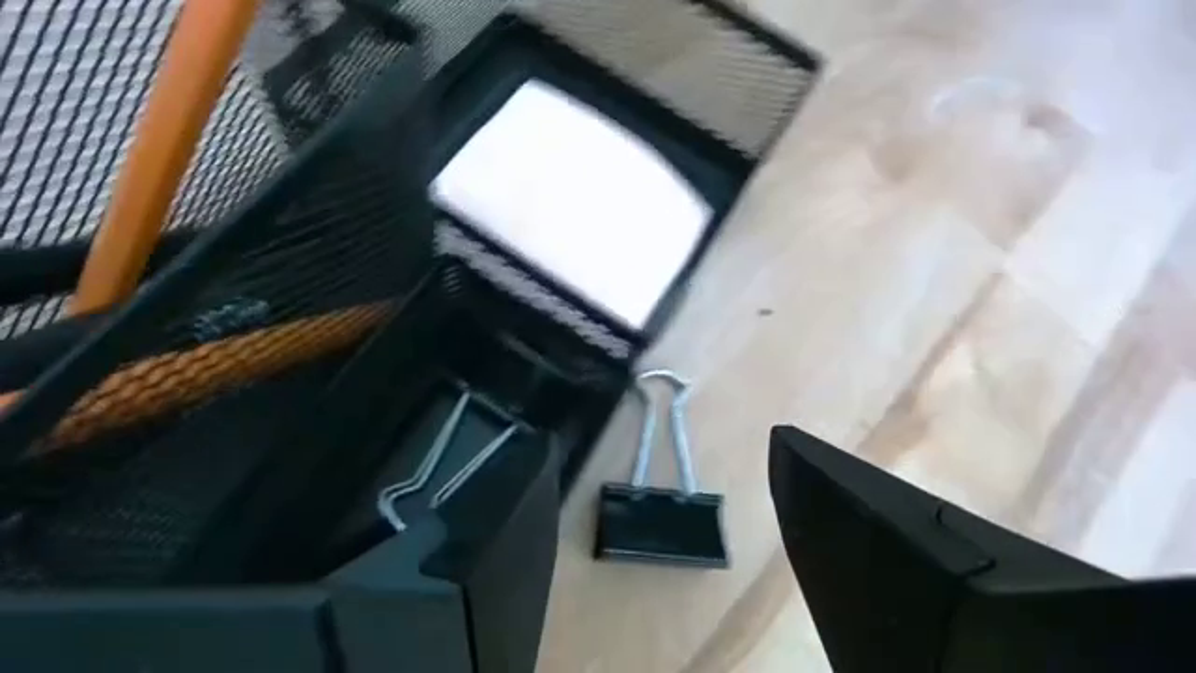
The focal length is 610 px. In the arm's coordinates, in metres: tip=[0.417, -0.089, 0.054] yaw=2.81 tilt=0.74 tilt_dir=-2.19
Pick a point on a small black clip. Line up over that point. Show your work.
Small black clip: pixel (658, 503)
Where the gripper would land: (584, 487)
Gap right in the image ~ 0.020 m
Gap up in the image ~ -0.005 m
Image right, in the arm's axes = (cos(yaw), sin(yaw)) = (cos(2.81), sin(2.81)) = (-0.946, 0.326)
Image up, in the arm's axes = (-sin(yaw), cos(yaw)) = (-0.326, -0.946)
Move = gap right * image right + gap up * image up = 0.020 * (-0.946, 0.326) + (-0.005) * (-0.326, -0.946) = (-0.017, 0.011) m
Goal = tip + move = (0.417, -0.089) + (-0.017, 0.011) = (0.400, -0.078) m
Distance to move = sqrt((-0.017)**2 + 0.011**2) = 0.02025 m
Lined up already (within 0.02 m)? 0.02025 >= 0.02, so no
